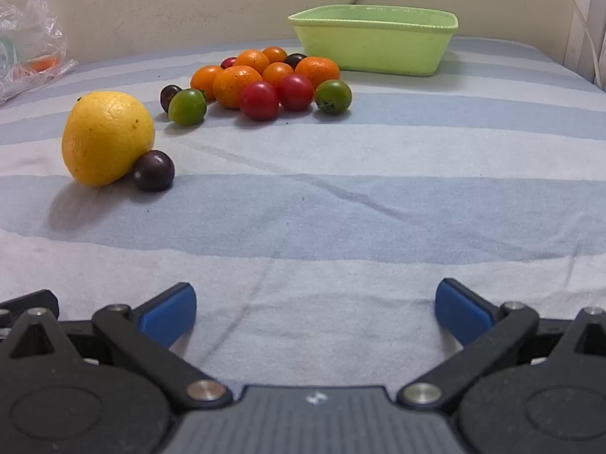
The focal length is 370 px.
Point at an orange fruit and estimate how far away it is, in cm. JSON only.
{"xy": [228, 86], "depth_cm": 26.8}
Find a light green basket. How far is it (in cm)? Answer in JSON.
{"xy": [381, 39], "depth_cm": 30.7}
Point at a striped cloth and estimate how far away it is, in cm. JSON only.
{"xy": [316, 234], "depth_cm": 17.5}
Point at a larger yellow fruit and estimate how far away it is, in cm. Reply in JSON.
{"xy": [108, 130], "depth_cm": 18.2}
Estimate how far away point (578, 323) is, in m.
0.070
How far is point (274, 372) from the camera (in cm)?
12.4
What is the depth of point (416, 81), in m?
0.319
